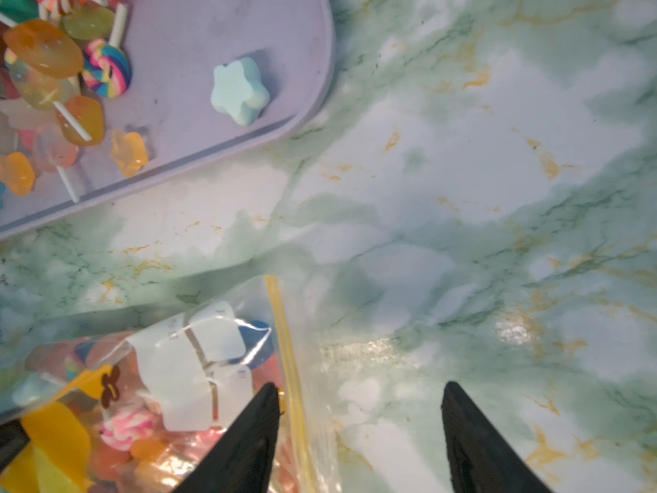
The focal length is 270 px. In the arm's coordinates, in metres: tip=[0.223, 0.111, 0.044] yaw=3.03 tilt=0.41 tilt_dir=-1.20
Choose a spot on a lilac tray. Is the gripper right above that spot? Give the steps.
Lilac tray: pixel (182, 36)
Going straight down, the gripper lands at: (369, 348)
Error right in the image: about -0.090 m
Error up in the image: about 0.137 m
Image right, in the arm's axes = (cos(yaw), sin(yaw)) = (cos(3.03), sin(3.03)) = (-0.994, 0.111)
Image up, in the arm's axes = (-sin(yaw), cos(yaw)) = (-0.111, -0.994)
Move = error right * image right + error up * image up = -0.090 * (-0.994, 0.111) + 0.137 * (-0.111, -0.994) = (0.074, -0.146) m
New position = tip + move = (0.223, 0.111) + (0.074, -0.146) = (0.297, -0.035) m
Distance to move = sqrt(0.074^2 + (-0.146)^2) = 0.164 m
Lined up (within 0.02 m)? 0.164 >= 0.02, so no
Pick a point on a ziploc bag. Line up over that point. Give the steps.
Ziploc bag: pixel (158, 385)
Going straight down, the gripper lands at: (369, 348)
Error right in the image: about -0.100 m
Error up in the image: about -0.019 m
Image right, in the arm's axes = (cos(yaw), sin(yaw)) = (cos(3.03), sin(3.03)) = (-0.994, 0.111)
Image up, in the arm's axes = (-sin(yaw), cos(yaw)) = (-0.111, -0.994)
Move = error right * image right + error up * image up = -0.100 * (-0.994, 0.111) + (-0.019) * (-0.111, -0.994) = (0.102, 0.008) m
New position = tip + move = (0.223, 0.111) + (0.102, 0.008) = (0.325, 0.119) m
Distance to move = sqrt(0.102^2 + 0.008^2) = 0.102 m
Lined up before moving (within 0.02 m)? 0.102 >= 0.02, so no
